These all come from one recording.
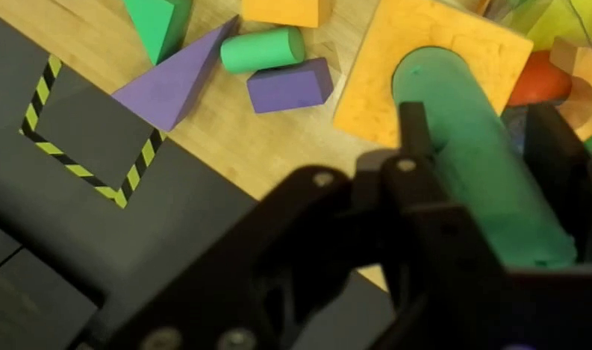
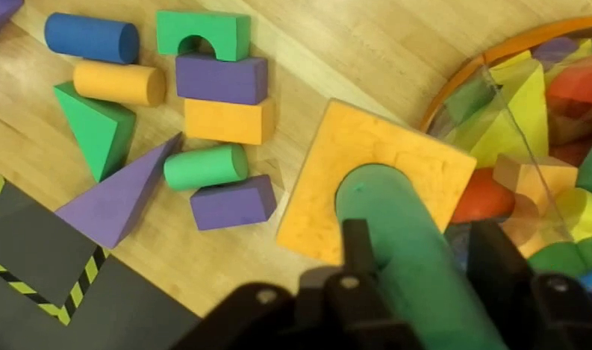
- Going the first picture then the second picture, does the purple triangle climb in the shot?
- no
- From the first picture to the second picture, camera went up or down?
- up
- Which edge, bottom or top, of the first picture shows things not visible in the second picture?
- bottom
